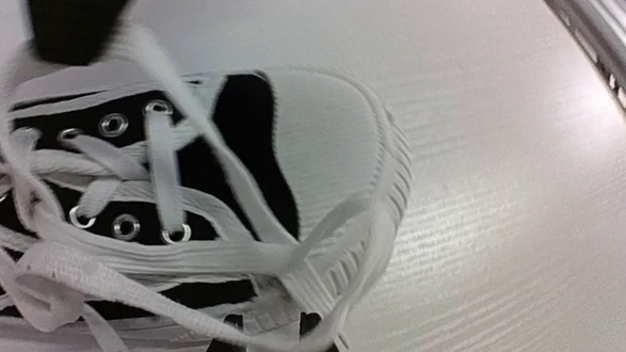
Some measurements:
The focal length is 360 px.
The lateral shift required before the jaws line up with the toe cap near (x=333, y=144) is 0.02 m to the right.
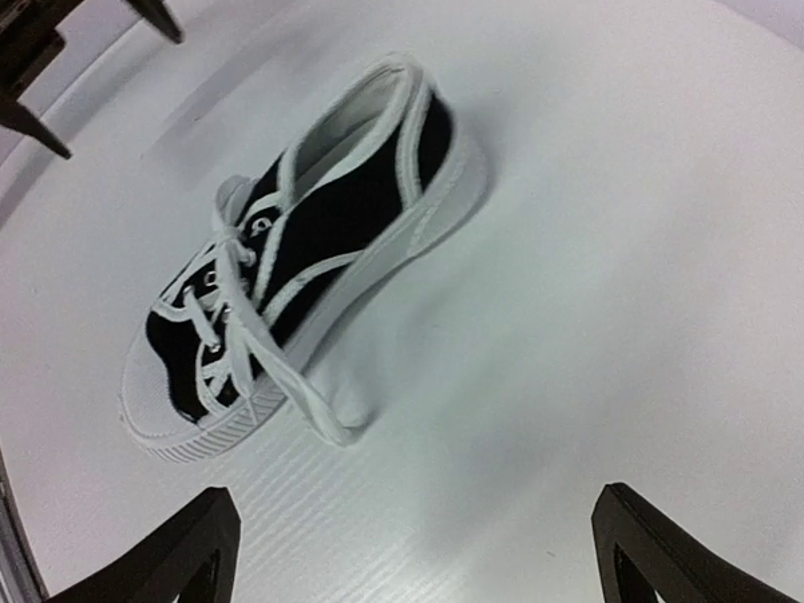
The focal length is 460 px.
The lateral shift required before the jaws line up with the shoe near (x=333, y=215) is 0.03 m to the left.
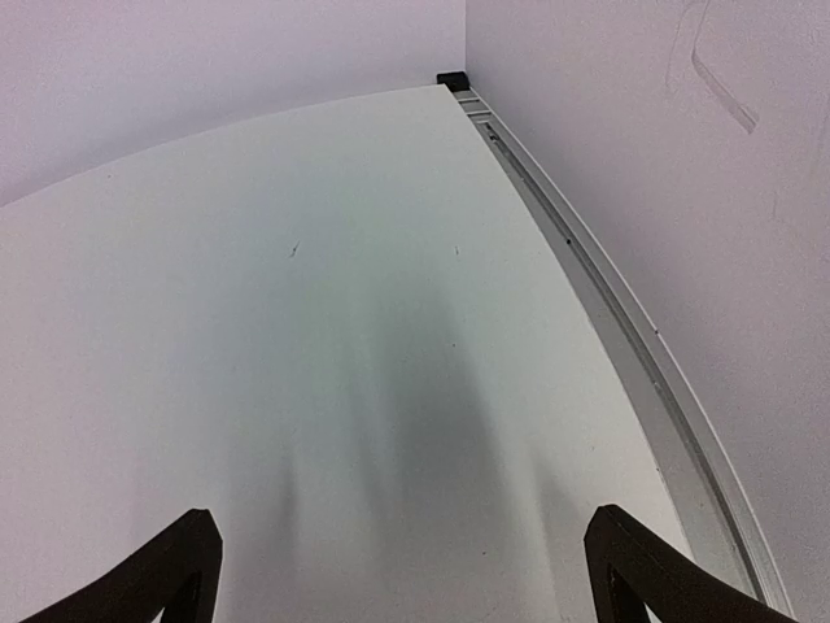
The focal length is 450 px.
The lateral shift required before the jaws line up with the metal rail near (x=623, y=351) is 0.10 m to the right.
